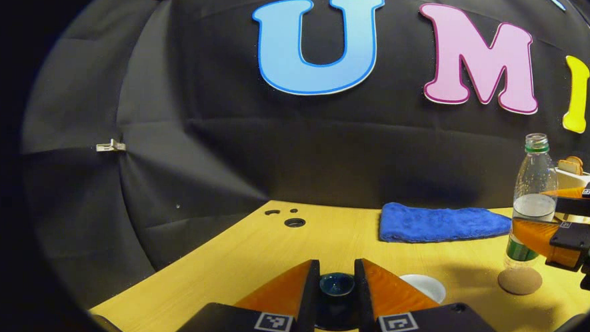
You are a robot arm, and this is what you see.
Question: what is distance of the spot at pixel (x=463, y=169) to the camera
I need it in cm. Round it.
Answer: The depth is 41cm.

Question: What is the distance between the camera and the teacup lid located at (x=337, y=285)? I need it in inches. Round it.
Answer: Roughly 5in from the viewpoint.

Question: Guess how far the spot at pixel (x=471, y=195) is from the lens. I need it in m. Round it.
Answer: Its depth is about 0.43m.

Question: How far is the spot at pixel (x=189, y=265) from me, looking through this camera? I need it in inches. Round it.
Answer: The depth is 13in.

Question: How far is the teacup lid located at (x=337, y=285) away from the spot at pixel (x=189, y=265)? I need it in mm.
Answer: Somewhere around 335mm.

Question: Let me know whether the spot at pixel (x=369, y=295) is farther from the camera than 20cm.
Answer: No

